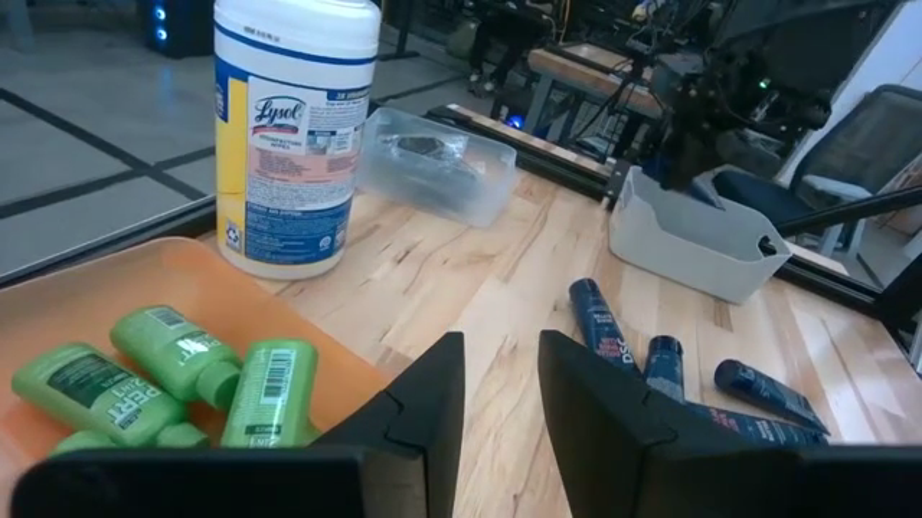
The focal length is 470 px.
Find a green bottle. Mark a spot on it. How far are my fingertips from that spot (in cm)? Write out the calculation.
Where the fingertips would meet: at (507, 345), depth ≈ 11.0 cm
Green bottle: at (190, 361), depth ≈ 25.4 cm
Ahead = object depth - fingertip depth = 25.4 - 11.0 = 14.4 cm
Right of the fingertips ≈ -16.0 cm
Down from the fingertips ≈ 3.5 cm
Total distance = √(ahead² + right² + down²) = √(14.4² + (-16.0)² + 3.5²) = 21.8 cm
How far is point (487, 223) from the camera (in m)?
0.550
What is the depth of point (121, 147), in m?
2.160
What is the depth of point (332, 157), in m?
0.337
